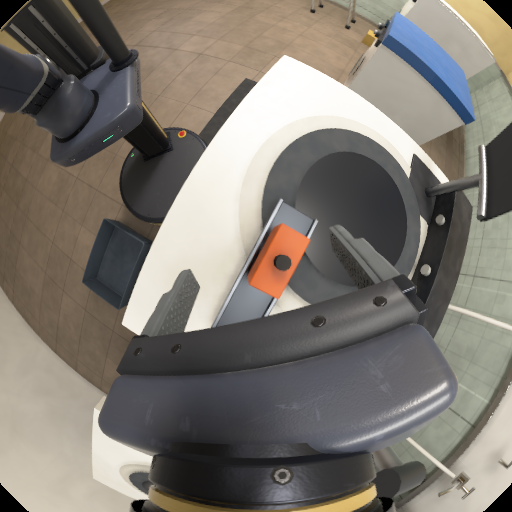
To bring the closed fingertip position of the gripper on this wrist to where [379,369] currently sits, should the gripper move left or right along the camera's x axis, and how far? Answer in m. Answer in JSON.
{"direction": "right", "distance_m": 0.026}

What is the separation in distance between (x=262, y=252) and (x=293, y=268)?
0.058m

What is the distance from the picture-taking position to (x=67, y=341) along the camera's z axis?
120.6 cm

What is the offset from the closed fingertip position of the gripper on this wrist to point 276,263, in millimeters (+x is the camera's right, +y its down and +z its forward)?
(24, 7, 115)

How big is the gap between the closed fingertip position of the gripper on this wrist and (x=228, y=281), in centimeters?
22.6

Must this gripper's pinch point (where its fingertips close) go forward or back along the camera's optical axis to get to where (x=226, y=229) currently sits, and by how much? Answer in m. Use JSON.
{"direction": "forward", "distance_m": 0.210}

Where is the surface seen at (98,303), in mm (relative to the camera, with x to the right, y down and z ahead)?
(-1206, 364, 1229)

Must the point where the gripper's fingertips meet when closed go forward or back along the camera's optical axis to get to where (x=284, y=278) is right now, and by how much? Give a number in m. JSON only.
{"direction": "forward", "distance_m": 0.137}

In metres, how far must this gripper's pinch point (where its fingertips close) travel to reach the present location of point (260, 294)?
0.212

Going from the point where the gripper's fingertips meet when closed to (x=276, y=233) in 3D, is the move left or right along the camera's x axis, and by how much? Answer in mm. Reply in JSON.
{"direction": "right", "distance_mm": 26}

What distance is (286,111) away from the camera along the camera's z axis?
1.189 feet

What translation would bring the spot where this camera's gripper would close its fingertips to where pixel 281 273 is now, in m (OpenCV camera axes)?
(0.033, 0.022, 0.137)

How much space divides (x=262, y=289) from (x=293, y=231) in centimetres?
9.4

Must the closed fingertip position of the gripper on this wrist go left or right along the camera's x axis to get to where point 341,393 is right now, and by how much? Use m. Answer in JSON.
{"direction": "right", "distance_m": 0.016}

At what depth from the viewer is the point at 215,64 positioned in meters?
1.198

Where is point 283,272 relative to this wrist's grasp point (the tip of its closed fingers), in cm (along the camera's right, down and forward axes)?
(3.6, 2.1, 13.7)

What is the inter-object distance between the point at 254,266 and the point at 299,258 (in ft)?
0.247

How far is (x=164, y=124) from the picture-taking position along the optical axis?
3.951ft

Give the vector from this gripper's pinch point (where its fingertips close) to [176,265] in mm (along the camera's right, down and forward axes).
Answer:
(-150, 15, 205)

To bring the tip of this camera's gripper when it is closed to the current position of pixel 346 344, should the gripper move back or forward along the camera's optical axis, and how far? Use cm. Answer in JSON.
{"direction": "back", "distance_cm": 10.8}
